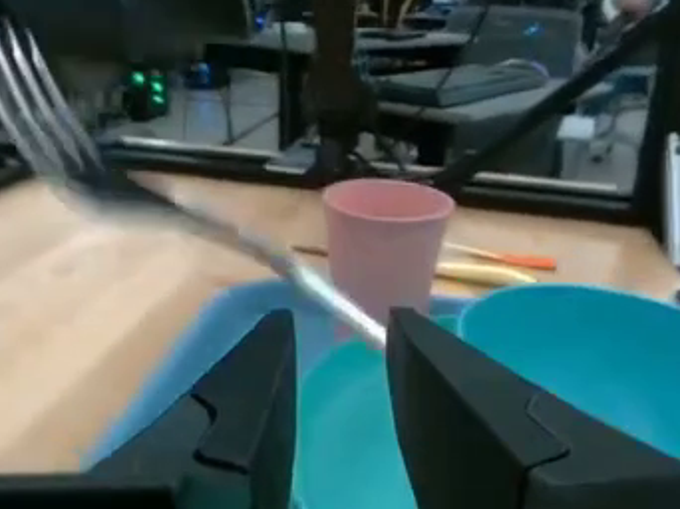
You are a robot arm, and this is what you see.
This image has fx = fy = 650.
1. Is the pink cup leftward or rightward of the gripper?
right
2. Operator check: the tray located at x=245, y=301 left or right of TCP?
left
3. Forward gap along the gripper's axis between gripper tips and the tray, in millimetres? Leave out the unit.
320
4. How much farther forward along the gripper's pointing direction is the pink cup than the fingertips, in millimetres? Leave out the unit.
253
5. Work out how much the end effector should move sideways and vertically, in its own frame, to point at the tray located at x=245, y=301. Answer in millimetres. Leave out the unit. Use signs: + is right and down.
-33, 160
